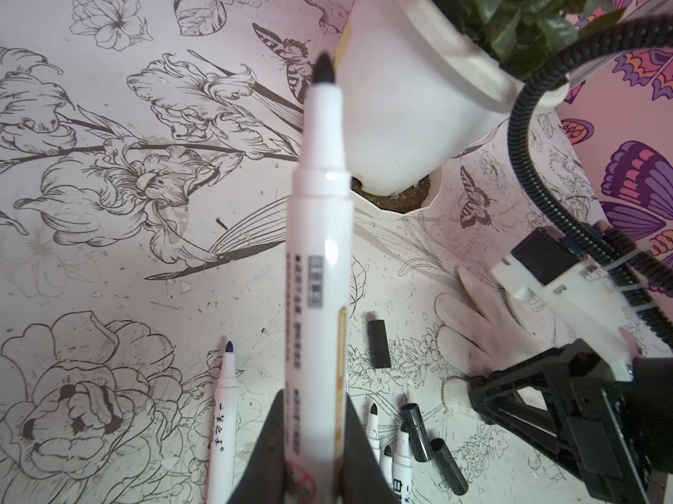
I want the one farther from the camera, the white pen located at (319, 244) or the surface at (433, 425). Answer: surface at (433, 425)
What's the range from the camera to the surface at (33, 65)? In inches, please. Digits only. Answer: 6.8
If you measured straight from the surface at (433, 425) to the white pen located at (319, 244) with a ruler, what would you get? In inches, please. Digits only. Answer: 9.6
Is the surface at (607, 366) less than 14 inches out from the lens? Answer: yes
